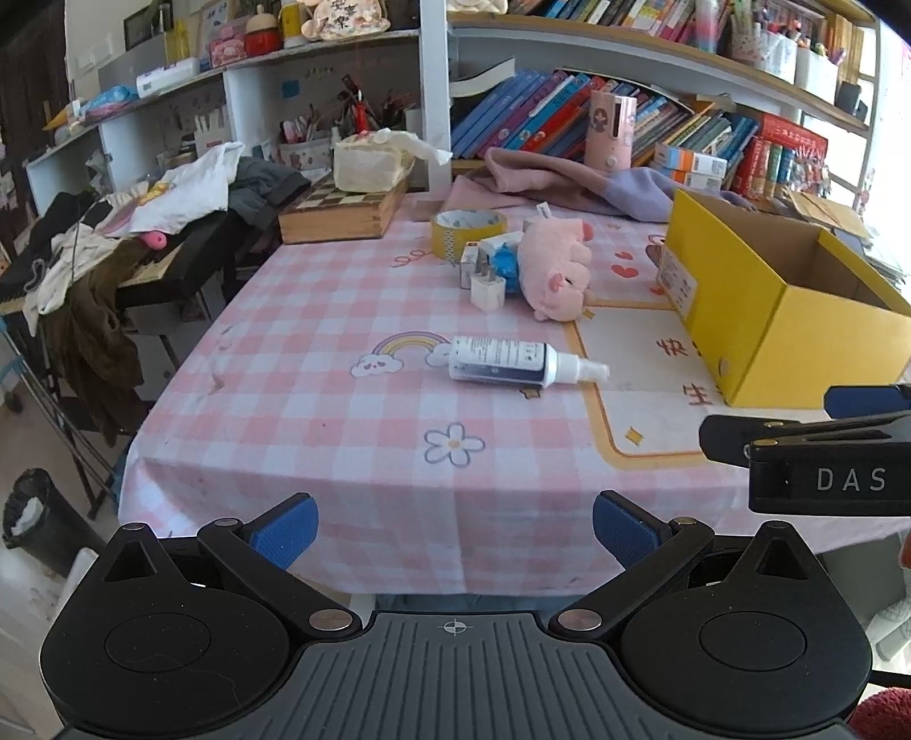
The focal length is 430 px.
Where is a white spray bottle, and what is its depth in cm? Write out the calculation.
Position in the image: (516, 365)
Edges: (446, 357), (609, 371)
Apparent size = √((609 − 446)² + (371 − 357)²) = 164 px
Actual size ≈ 12.4 cm
Depth = focal length × actual size / apparent size = 430 × 12.4 / 164 = 32.5 cm
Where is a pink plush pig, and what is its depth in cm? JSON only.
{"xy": [555, 274], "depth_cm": 35.4}
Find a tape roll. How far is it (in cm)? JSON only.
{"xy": [468, 232], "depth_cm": 45.0}
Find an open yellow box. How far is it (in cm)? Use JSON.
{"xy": [786, 319], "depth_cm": 23.8}
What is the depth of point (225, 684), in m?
0.041
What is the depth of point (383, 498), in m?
0.267
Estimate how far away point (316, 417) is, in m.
0.302
